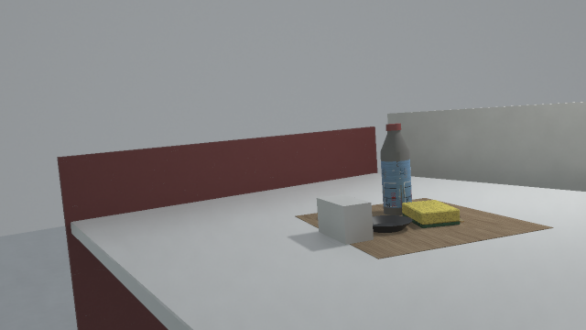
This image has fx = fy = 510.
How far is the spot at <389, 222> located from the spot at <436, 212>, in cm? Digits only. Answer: 8.8
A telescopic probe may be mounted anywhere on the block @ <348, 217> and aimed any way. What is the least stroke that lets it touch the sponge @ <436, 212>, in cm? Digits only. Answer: 10.6
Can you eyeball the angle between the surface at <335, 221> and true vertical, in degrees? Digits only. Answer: 0
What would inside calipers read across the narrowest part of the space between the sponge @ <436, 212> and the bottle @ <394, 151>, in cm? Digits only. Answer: 1.3
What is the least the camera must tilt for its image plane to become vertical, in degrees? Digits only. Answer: 6
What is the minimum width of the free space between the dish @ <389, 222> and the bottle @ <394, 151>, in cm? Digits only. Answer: 6.9
